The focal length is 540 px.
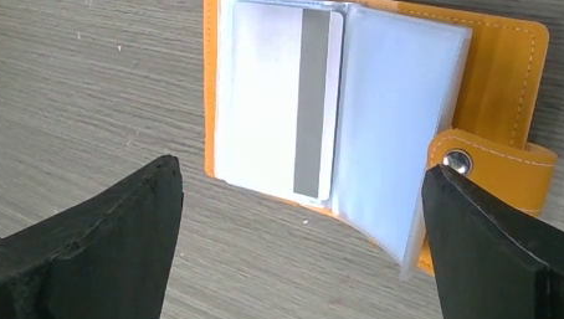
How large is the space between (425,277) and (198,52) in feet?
0.512

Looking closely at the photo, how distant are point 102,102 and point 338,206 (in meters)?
0.167

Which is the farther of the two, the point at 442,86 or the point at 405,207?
the point at 405,207

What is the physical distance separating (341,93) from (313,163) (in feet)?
0.119

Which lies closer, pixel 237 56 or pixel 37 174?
pixel 237 56

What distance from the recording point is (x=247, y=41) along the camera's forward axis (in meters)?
0.244

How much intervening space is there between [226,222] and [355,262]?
77 mm

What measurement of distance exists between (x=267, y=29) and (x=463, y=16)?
0.089 m

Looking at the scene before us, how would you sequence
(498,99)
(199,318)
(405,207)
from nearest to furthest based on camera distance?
1. (498,99)
2. (405,207)
3. (199,318)

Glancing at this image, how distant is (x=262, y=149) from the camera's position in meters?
0.257

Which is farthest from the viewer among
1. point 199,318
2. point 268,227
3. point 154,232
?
point 199,318

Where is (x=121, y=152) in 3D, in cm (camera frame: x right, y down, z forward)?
(-9.7, -0.5, 33.1)

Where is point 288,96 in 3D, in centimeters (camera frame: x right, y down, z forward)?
(0.3, -2.9, 24.0)

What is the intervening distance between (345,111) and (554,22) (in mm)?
87

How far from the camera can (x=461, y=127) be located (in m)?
0.186

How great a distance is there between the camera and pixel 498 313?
0.293 ft

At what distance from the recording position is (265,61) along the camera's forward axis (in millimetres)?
242

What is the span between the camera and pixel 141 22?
11.52 inches

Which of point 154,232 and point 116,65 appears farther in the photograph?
point 116,65

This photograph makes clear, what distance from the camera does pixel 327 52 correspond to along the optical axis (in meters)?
0.224

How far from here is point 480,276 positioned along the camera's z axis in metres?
0.098

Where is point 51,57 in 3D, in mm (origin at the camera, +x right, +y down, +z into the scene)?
(-145, -65, 342)

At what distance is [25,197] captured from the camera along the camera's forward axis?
0.402 meters
